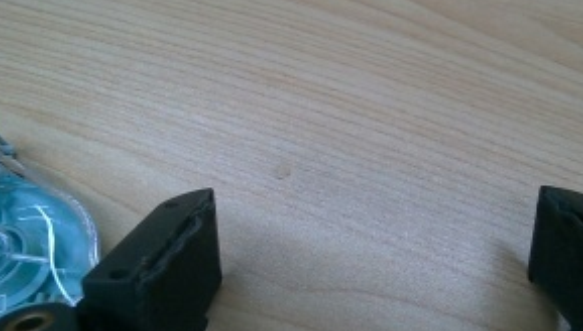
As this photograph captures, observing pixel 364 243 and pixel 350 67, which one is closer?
pixel 364 243

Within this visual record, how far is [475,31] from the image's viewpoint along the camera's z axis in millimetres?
142

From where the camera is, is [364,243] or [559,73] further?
[559,73]

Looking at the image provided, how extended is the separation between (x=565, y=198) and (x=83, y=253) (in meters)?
0.104

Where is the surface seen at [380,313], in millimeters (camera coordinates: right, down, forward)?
(21, 34, 99)

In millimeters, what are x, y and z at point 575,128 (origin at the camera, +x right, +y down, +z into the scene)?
(82, -11, 119)

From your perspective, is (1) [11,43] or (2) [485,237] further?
(1) [11,43]

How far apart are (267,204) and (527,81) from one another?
8.8cm

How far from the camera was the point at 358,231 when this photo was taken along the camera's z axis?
0.359 ft

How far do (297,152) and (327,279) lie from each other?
3.7 cm

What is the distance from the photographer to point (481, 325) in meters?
0.095

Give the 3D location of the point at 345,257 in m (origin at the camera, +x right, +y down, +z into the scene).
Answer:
(0.014, 0.023, 0.106)

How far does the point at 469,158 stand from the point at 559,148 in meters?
0.027

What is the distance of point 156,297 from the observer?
0.204 ft

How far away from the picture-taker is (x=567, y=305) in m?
0.074

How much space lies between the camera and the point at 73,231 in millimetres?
108

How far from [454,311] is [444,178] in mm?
35

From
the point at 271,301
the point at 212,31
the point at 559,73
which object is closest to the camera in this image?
the point at 271,301

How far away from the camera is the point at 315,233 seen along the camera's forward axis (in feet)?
0.362

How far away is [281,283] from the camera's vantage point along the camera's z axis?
0.105 metres

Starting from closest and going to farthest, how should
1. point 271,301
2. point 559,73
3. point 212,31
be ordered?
point 271,301 → point 559,73 → point 212,31

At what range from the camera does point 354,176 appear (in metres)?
0.117

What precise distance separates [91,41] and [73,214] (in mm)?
69
